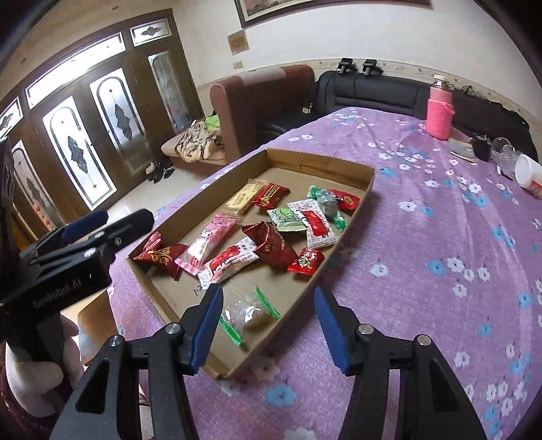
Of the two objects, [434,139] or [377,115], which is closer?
[434,139]

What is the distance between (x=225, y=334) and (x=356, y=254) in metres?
0.162

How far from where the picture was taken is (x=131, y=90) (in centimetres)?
187.8

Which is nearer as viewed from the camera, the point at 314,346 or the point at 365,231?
the point at 314,346

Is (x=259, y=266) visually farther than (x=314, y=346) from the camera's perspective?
Yes

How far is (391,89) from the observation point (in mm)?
985

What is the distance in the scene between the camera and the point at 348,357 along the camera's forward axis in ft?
0.207

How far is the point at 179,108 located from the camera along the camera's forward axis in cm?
258.5

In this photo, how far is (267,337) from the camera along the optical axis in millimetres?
144

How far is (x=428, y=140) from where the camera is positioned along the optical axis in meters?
0.381

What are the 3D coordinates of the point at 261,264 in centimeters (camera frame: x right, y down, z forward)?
(-0.7, 3.4, 22.7)

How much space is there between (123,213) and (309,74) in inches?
101.98

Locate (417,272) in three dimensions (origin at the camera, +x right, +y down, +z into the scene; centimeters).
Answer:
(16.2, 4.3, 18.1)

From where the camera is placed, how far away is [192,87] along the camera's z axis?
8.343ft

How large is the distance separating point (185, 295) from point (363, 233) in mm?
224

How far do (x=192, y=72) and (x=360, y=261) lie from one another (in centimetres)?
362.6

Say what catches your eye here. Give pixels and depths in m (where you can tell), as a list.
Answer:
- cardboard tray [367, 184]
- purple tablecloth [440, 237]: 0.200 m
- green-edged clear packet [249, 314]
- pink packet [212, 238]: 0.246 m

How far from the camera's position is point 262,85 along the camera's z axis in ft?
3.950
